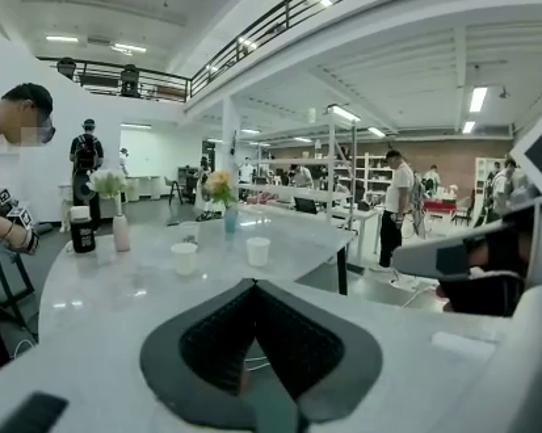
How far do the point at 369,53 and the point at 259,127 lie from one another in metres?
3.360

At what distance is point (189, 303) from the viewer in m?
0.422

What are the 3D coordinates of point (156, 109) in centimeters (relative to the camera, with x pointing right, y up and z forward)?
(-299.1, 273.0, 420.1)

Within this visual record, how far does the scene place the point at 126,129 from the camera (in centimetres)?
411.0

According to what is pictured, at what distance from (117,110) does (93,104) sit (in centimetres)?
47.5

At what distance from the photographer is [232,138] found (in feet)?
11.039

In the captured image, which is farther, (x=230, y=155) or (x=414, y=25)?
(x=230, y=155)

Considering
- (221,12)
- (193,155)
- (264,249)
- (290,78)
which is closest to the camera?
(264,249)

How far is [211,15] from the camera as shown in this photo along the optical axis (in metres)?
3.197

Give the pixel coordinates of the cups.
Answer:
[184, 257]

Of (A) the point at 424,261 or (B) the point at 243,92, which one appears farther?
(B) the point at 243,92

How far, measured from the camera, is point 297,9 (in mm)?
2010

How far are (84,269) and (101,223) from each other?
3283mm

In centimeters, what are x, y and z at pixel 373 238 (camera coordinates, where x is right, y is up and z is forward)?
(199.0, -46.1, 371.7)

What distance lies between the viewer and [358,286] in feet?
6.458

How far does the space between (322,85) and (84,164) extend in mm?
4144

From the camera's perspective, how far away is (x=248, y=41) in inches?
112.12

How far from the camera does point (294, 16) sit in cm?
199.9
